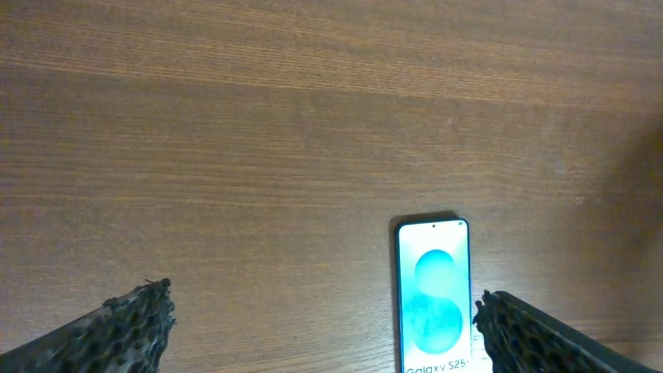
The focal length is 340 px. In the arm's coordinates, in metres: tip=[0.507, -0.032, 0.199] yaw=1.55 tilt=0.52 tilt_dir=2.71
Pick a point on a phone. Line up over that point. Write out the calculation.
Phone: at (431, 241)
Going straight down, the gripper lands at: (278, 228)
Gap right in the picture ≈ 0.144 m
Gap up in the picture ≈ -0.013 m
Picture right, in the arm's axes = (cos(yaw), sin(yaw)) = (cos(1.55), sin(1.55)) = (0.021, 1.000)
Picture up, in the arm's axes = (-sin(yaw), cos(yaw)) = (-1.000, 0.021)
Move = gap right · picture right + gap up · picture up = 0.144 · (0.021, 1.000) + (-0.013) · (-1.000, 0.021) = (0.016, 0.144) m
Goal = tip + move = (0.507, -0.032) + (0.016, 0.144) = (0.523, 0.112) m
Length of the move = √(0.016² + 0.144²) = 0.145 m
Lined up before the move (within 0.02 m)? 0.145 ≥ 0.02, so no
